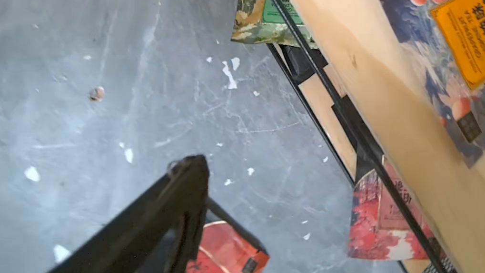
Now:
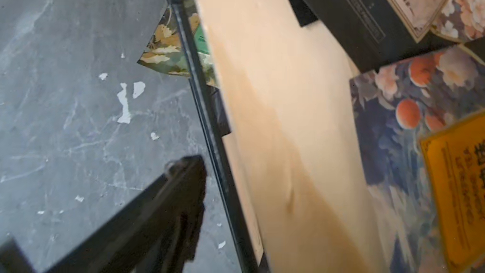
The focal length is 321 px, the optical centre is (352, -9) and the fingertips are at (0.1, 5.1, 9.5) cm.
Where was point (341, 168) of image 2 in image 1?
[380, 37]
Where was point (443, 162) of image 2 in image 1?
[450, 21]
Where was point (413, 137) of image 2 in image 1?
[425, 10]
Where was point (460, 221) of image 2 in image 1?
[470, 56]
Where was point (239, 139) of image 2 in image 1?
[314, 32]
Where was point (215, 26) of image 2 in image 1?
out of view
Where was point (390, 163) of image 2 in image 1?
[413, 28]
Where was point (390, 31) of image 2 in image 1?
out of view
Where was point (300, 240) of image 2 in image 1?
[365, 81]
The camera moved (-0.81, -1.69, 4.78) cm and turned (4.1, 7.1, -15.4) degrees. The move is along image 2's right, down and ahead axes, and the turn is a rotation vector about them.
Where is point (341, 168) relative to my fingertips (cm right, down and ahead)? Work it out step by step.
Same point in image 1: (380, 37)
Lens distortion: small
Corrected for the turn = (380, 37) rotated by (-4.1, -7.1, 15.4) degrees = (324, 61)
Parallax in y = 61 - 168 = -107 px
Pixels from centre = 61 - (-9) = 70 px
Depth = (focal length · move down - pixels from centre · move ahead) / parallax = (321 · (-1.69) - 70 · 4.78) / (-107) = (-542.49 - 334.6) / (-107) = -877.09 / (-107) = 8.2 cm
Right of the camera ≈ -0.3 cm
Down from the camera ≈ 4.2 cm
From the fingertips = (right, down, depth) - fingertips = (-0.3, 4.2, 8.2) - (0.1, 5.1, 9.5) = (-0.4, -0.9, -1.3) cm
Between the fingers? maybe
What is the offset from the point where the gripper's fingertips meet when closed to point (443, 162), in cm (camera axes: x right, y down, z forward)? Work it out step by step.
Same point in image 1: (450, 21)
Lens distortion: small, but non-square pixels can throw off triangulation
Depth by eye ≈ 9.7 cm
Right of the camera ≈ 2.7 cm
Down from the camera ≈ 4.8 cm
From the fingertips = (right, down, depth) - fingertips = (2.7, 4.8, 9.7) - (0.1, 5.1, 9.5) = (2.6, -0.3, 0.2) cm
Between the fingers? maybe
